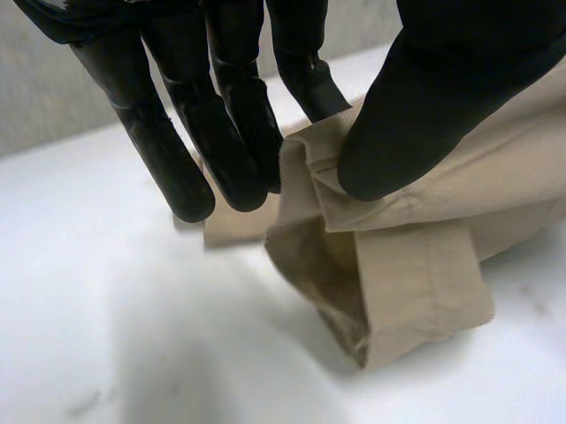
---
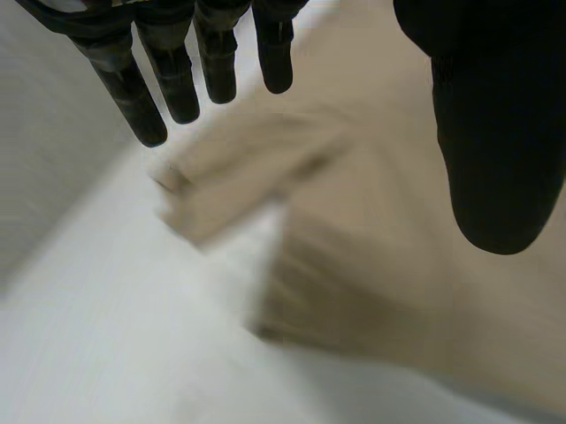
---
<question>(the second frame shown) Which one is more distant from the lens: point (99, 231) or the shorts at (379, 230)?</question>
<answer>point (99, 231)</answer>
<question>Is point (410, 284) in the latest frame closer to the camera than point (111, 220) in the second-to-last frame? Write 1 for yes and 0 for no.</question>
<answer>1</answer>
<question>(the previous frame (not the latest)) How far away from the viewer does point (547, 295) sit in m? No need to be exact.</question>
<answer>~0.22 m</answer>
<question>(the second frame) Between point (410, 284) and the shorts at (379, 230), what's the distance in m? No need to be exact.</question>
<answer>~0.05 m</answer>
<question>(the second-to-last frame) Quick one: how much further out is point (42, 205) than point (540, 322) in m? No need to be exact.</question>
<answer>~0.22 m</answer>
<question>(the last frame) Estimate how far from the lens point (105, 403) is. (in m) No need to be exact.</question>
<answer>~0.31 m</answer>
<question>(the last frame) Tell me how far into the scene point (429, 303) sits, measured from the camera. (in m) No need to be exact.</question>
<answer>~0.21 m</answer>
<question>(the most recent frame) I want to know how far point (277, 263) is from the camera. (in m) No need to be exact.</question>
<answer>~0.30 m</answer>
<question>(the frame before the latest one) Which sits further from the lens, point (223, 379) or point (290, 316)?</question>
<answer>point (290, 316)</answer>
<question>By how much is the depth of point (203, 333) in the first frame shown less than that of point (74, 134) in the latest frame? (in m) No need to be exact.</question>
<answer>0.43 m</answer>
